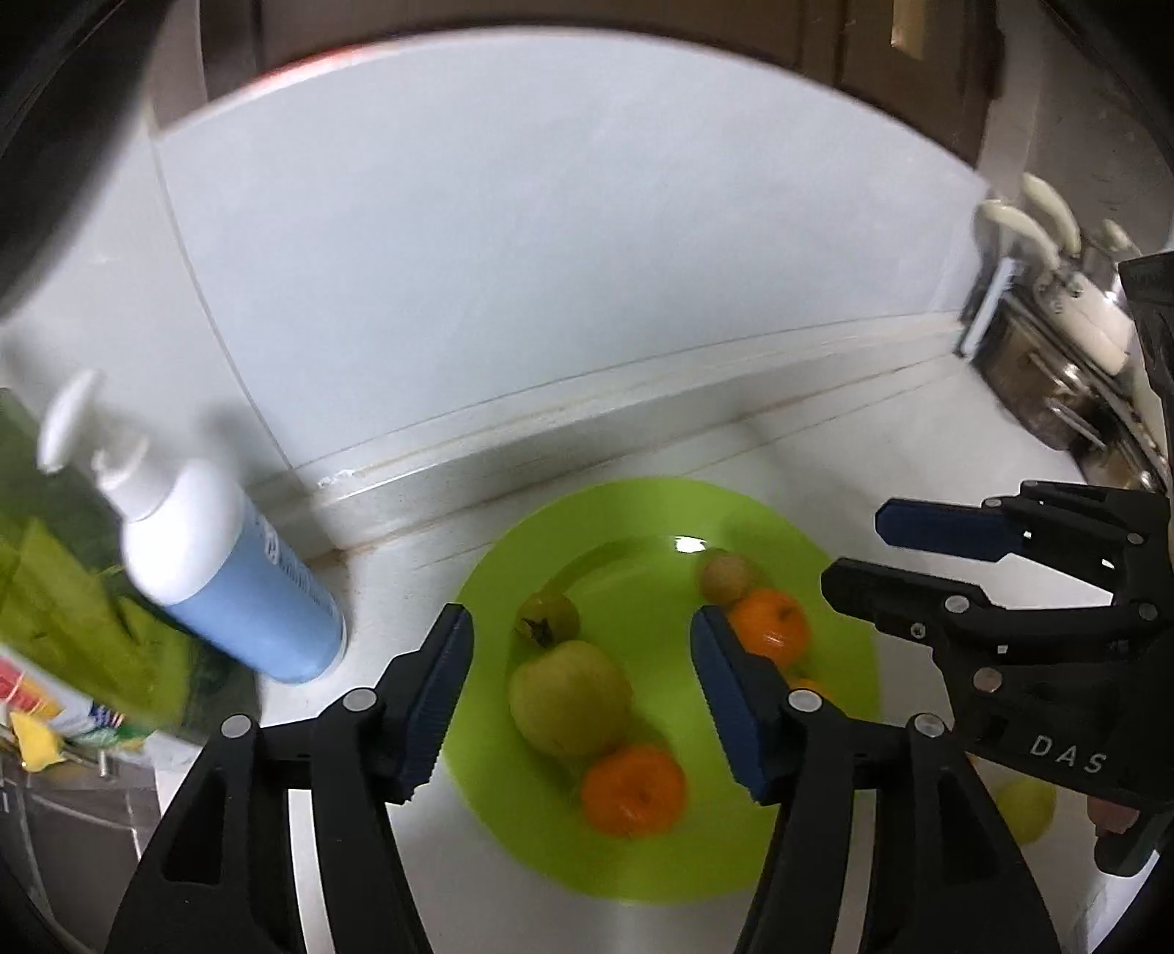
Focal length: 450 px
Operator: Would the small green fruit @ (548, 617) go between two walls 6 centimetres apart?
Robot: Yes
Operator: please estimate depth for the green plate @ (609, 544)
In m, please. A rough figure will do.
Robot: 0.24 metres
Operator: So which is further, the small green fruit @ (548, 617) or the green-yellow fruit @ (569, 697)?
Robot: The small green fruit
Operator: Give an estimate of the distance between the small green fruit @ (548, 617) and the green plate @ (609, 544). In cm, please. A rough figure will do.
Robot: 6 centimetres
